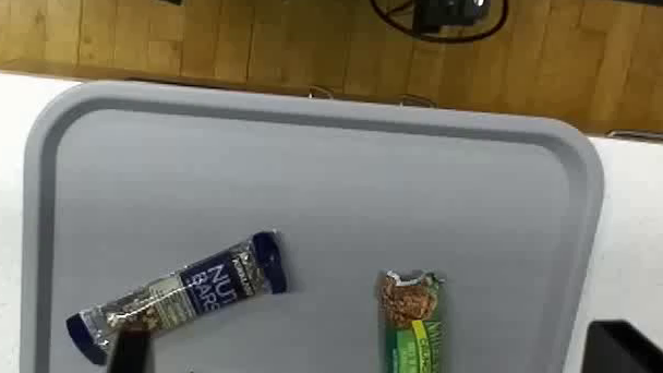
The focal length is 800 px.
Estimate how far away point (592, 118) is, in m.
1.502
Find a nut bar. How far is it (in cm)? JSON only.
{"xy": [213, 289], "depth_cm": 56.8}
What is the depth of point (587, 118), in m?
1.501
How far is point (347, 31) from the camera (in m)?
1.415
